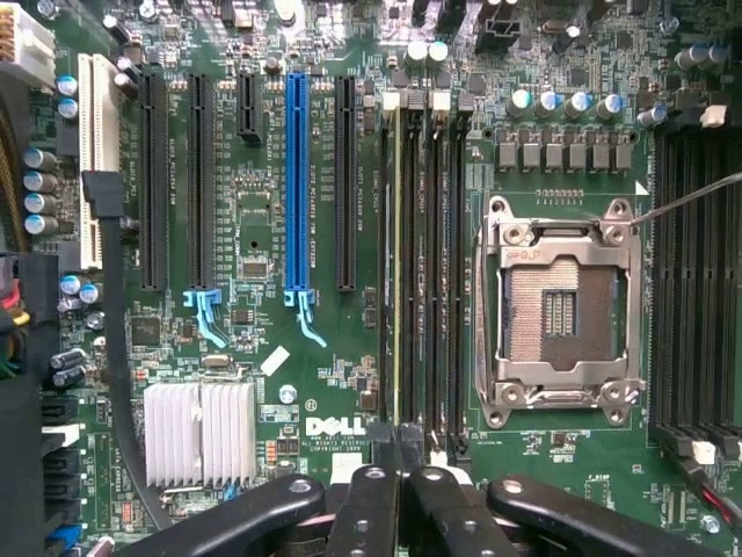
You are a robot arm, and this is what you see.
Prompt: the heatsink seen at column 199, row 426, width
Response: roughly 4.5 cm

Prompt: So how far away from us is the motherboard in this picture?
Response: About 19.9 cm.

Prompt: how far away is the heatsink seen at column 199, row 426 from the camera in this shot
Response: It's roughly 19.3 cm from the lens.

